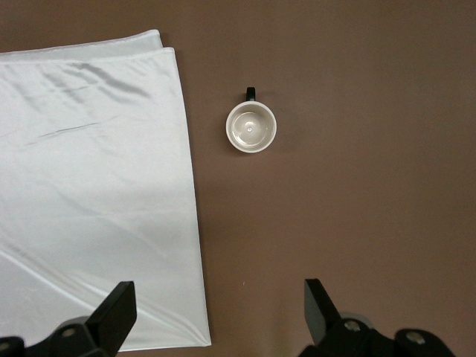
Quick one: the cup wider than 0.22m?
No.
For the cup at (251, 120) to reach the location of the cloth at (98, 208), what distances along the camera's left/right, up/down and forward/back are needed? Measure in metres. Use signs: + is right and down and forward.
[-0.341, 0.190, 0.029]
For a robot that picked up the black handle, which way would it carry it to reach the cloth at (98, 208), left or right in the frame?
left
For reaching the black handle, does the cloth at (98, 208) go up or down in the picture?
up
